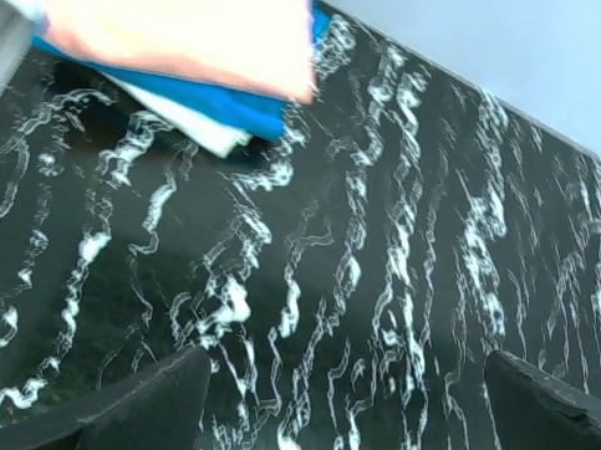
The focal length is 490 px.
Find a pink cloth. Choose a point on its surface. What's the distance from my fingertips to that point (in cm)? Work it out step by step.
Where the fingertips would meet: at (346, 357), depth ≈ 14.9 cm
Pink cloth: at (239, 40), depth ≈ 43.9 cm
Ahead = object depth - fingertip depth = 43.9 - 14.9 = 29.0 cm
Right of the fingertips ≈ -10.1 cm
Down from the fingertips ≈ -25.1 cm
Total distance = √(ahead² + right² + down²) = √(29.0² + (-10.1)² + (-25.1)²) = 39.7 cm
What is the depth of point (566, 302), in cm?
63.3
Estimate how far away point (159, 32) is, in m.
0.405
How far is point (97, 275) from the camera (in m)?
0.394
